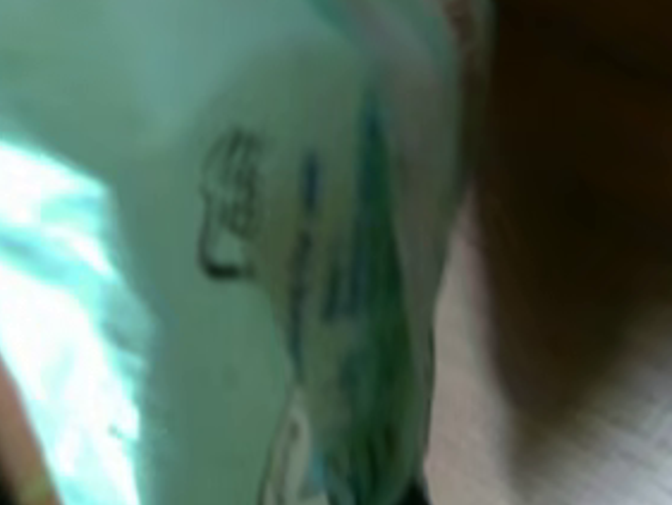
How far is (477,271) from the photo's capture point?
4.56 inches

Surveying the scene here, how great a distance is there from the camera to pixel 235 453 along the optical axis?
68 mm

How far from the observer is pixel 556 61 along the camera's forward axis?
0.305 feet

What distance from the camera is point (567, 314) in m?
0.108

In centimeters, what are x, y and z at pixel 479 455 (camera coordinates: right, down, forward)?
(2.3, 3.3, 13.3)

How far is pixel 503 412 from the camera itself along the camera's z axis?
125 millimetres

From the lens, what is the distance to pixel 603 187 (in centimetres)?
9.6

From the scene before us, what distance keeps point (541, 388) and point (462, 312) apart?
0.051ft

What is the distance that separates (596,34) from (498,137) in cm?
2.0

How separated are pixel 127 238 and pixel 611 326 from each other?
0.221 ft

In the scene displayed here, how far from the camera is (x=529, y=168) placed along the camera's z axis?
0.102m

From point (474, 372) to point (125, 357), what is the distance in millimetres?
73

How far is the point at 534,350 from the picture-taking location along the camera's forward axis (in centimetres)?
11.5

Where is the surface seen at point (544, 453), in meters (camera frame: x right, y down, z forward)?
(0.031, 0.030, 0.122)

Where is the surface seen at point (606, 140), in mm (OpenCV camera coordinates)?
(31, -13, 93)

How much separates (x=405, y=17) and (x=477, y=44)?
11 millimetres

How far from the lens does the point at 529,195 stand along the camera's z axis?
10.4 cm
